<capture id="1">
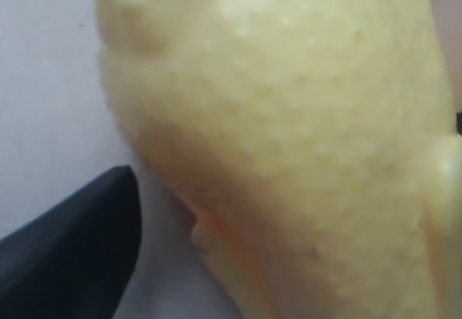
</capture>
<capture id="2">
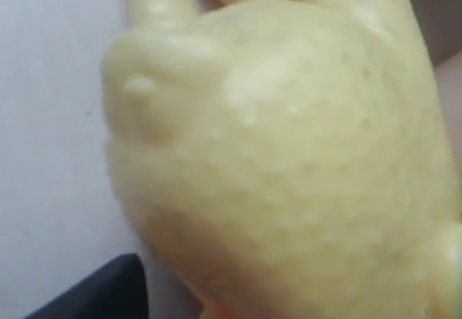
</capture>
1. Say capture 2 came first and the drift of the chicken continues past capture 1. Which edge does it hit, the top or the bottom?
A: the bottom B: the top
B: the top
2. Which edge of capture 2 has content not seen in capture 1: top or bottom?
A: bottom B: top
B: top
